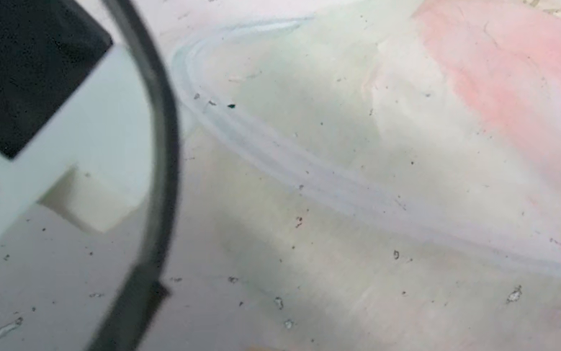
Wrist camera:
Question: Can you tell how far the surface at (163, 24) is from the camera?
A. 10.3 centimeters
B. 17.3 centimeters
C. 6.2 centimeters
D. 29.1 centimeters
Answer: D. 29.1 centimeters

Question: The surface at (489, 185) is how far from the camera?
A. 190.1 centimeters
B. 19.3 centimeters
C. 41.3 centimeters
D. 88.6 centimeters
Answer: B. 19.3 centimeters

Question: How long would a straight line from the surface at (201, 57) to the surface at (45, 101) be?
A. 17.8 centimeters
B. 31.2 centimeters
Answer: A. 17.8 centimeters

Question: Please determine whether the surface at (201, 57) is closer to the camera than the surface at (325, 217).
A. No
B. Yes
Answer: A. No

Question: From where this photo was taken, how far away is the surface at (245, 174)?
A. 12.5 centimeters
B. 39.8 centimeters
C. 70.9 centimeters
D. 22.3 centimeters
Answer: D. 22.3 centimeters

Question: Find the depth of the surface at (45, 101).
A. 15.8 centimeters
B. 6.1 centimeters
C. 9.9 centimeters
Answer: C. 9.9 centimeters

